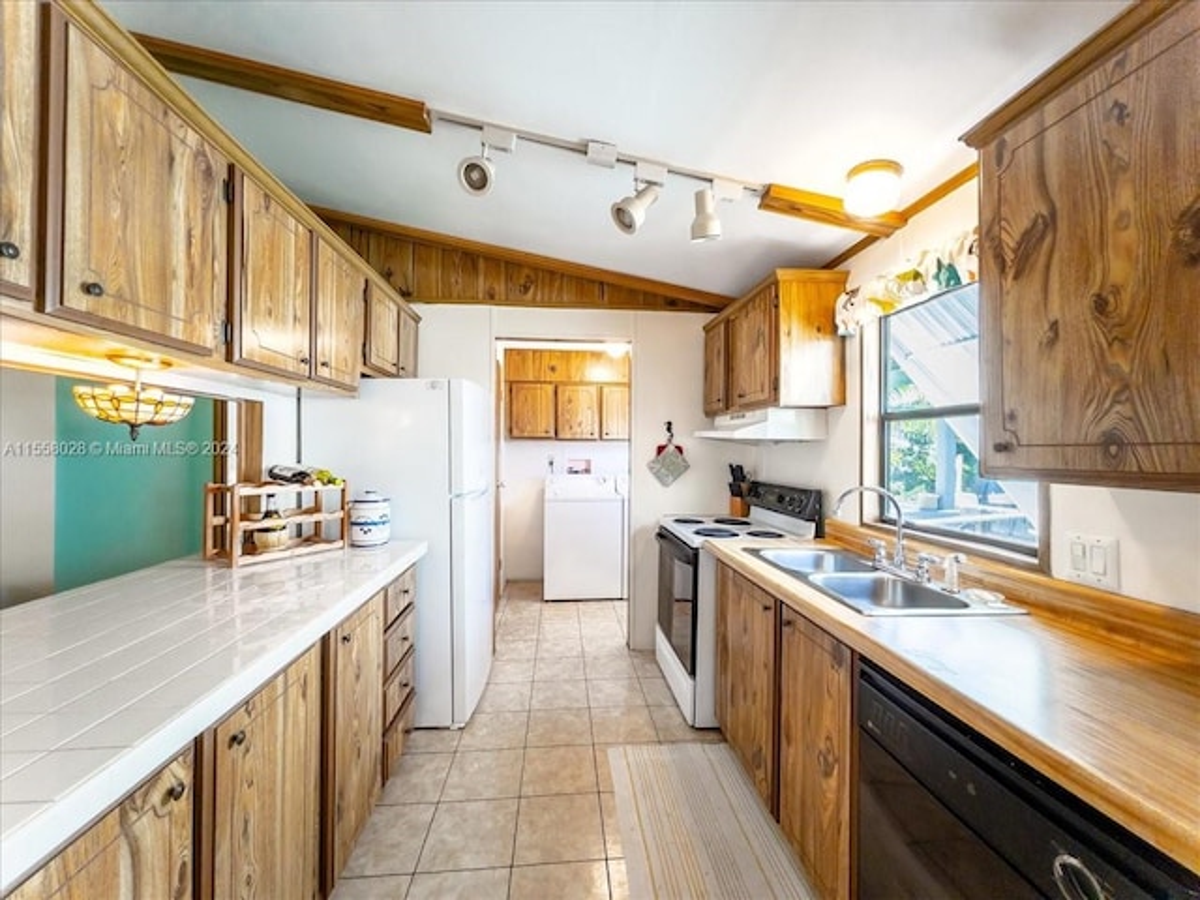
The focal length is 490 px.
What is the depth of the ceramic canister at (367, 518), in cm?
216.8
